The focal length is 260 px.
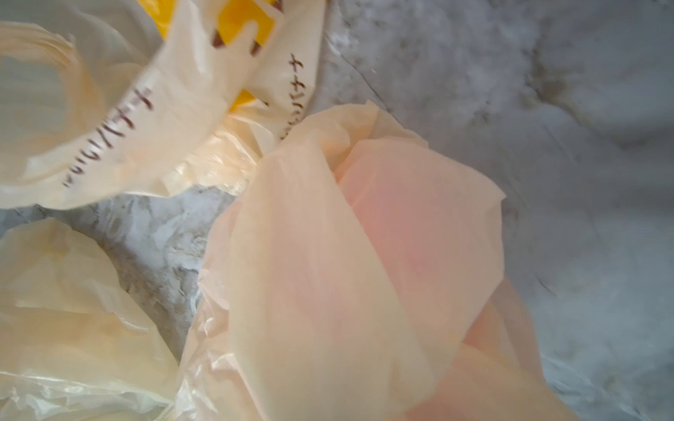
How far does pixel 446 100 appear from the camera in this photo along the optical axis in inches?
6.73

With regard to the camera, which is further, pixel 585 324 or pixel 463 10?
pixel 585 324

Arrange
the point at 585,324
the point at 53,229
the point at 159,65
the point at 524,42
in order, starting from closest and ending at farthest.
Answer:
1. the point at 159,65
2. the point at 524,42
3. the point at 585,324
4. the point at 53,229

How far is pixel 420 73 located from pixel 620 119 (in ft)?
0.371

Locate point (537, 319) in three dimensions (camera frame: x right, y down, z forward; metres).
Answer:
(0.144, 0.073, 0.190)

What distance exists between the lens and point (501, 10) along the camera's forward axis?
0.503 ft

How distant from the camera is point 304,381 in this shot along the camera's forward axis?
68mm

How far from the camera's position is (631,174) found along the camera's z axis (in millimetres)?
157

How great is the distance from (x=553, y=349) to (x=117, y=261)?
1.390ft

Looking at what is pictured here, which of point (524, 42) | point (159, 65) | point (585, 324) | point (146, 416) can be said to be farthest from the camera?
point (146, 416)

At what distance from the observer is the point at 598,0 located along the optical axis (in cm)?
14.3

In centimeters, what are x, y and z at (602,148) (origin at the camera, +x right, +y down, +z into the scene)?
(15.5, -3.4, 15.7)

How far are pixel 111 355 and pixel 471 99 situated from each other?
0.360 metres

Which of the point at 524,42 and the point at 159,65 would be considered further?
the point at 524,42

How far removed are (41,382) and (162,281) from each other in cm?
11.0

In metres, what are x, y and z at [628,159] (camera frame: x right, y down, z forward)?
(0.168, -0.027, 0.156)

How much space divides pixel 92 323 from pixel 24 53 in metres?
0.212

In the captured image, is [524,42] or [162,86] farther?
[524,42]

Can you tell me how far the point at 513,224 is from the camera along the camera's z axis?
0.179 metres

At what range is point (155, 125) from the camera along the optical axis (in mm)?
118

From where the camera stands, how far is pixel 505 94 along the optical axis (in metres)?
0.162

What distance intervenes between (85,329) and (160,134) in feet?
0.759

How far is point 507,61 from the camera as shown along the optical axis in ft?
0.519
